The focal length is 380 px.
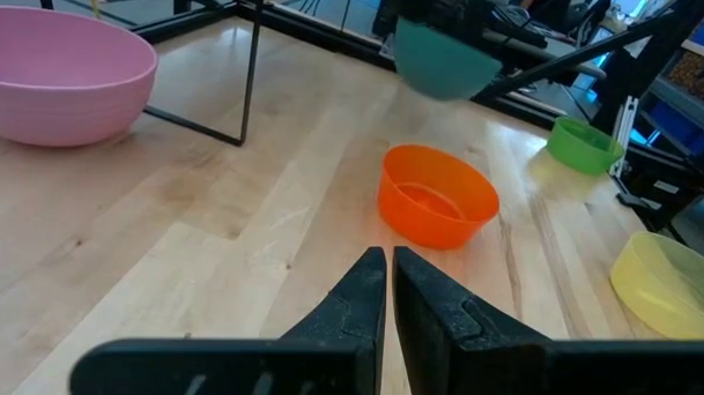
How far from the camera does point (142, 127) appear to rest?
1.140 feet

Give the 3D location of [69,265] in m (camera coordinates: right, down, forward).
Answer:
(-0.168, 0.040, 0.222)

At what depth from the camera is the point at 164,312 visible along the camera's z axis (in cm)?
21.6

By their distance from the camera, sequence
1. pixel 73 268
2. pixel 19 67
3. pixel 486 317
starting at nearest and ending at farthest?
pixel 486 317 < pixel 73 268 < pixel 19 67

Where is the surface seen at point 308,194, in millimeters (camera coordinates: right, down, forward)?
(-40, -3, 340)

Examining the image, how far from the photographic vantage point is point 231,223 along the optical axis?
0.286 metres

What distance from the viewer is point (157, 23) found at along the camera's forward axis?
1.687 feet

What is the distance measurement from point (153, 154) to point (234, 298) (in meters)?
0.164

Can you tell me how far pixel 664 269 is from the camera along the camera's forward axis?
0.389 m

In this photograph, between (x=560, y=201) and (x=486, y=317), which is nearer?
(x=486, y=317)

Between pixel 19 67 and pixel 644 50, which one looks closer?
pixel 19 67

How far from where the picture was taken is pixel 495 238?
37.6 cm

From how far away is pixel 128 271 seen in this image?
22.9cm

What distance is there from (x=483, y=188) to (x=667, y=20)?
0.541 meters

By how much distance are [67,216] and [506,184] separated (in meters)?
0.454

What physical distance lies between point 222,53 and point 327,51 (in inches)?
8.77

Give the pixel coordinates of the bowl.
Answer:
(446, 61)

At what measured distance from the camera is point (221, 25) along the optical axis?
24.81 inches
